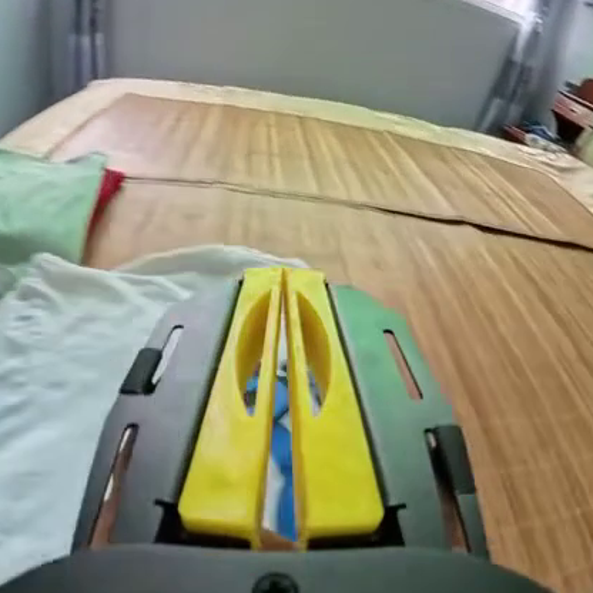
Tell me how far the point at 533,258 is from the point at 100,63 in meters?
2.69

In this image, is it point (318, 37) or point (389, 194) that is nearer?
point (389, 194)

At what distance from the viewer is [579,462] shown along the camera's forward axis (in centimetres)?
46.6

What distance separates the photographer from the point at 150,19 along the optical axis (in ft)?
6.79

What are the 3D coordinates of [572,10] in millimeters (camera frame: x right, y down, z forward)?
(2011, -1991, 2026)

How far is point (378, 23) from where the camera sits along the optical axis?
216.6 centimetres

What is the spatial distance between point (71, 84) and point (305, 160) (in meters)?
2.21

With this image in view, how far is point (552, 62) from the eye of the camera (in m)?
2.30

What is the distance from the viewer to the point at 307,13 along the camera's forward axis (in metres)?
2.11

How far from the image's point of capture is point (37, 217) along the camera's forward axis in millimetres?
552

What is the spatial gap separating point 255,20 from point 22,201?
219.4 cm

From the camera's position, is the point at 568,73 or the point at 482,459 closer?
the point at 482,459

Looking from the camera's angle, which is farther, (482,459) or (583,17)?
(583,17)

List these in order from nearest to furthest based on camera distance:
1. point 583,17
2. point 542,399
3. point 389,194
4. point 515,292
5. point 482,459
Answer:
point 482,459 → point 542,399 → point 515,292 → point 389,194 → point 583,17

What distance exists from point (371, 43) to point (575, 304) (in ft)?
7.09

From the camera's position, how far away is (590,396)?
22.49 inches

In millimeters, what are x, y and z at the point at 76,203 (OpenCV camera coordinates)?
(-369, -156, 602)

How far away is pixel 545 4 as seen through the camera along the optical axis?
80.22 inches

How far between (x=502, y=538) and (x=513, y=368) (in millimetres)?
303

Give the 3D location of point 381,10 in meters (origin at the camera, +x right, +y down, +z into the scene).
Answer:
(0.560, -1.783, 2.119)

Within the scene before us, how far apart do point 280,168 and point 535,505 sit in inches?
35.66

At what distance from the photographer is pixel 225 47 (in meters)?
2.20

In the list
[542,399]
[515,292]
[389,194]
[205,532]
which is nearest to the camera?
[205,532]
